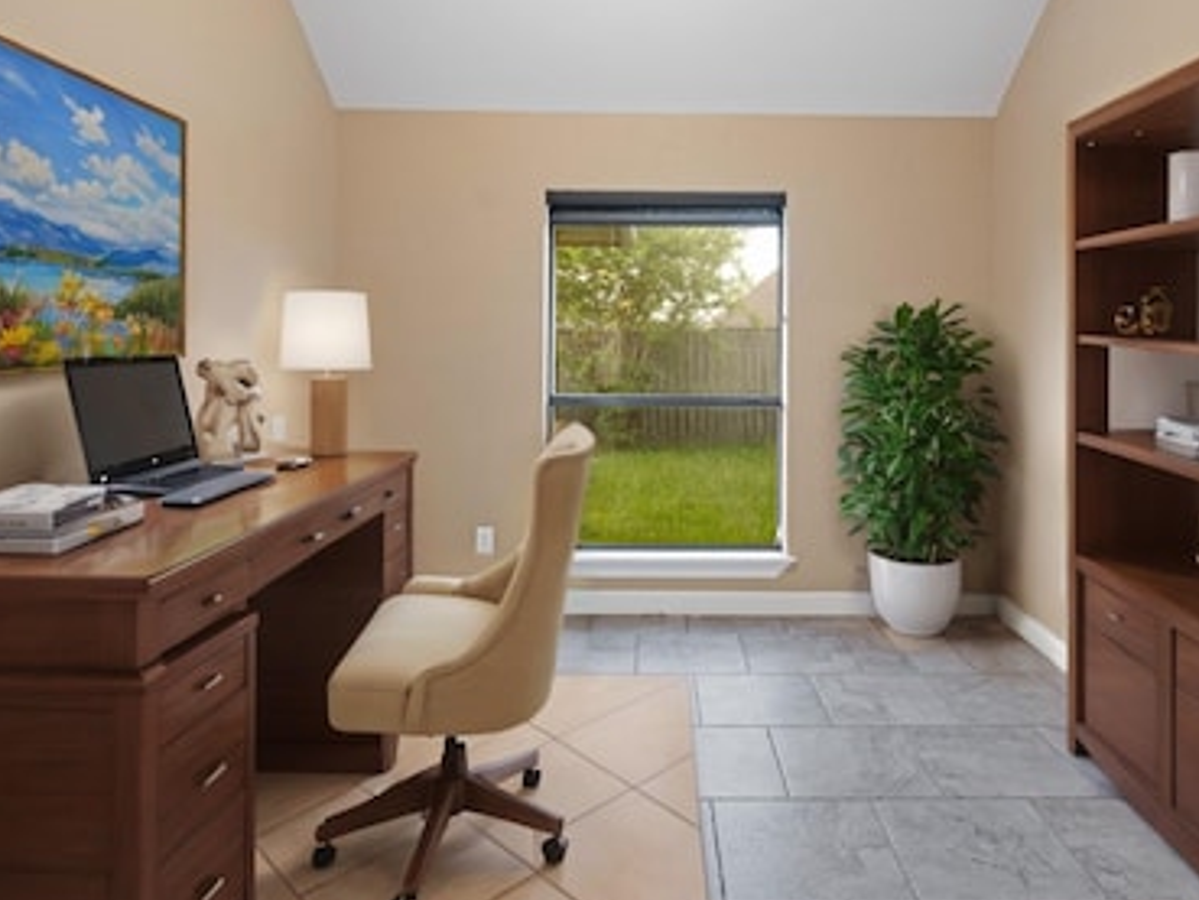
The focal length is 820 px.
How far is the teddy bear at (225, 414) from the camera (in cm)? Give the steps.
Opposite edges: (229, 358), (229, 459)
True size ~ 30.8 cm
Size in the image = 459 - 358 = 101 px
Distance from the camera = focal length * true size / size in the image = 820 * 30.8 / 101 = 250.1 cm
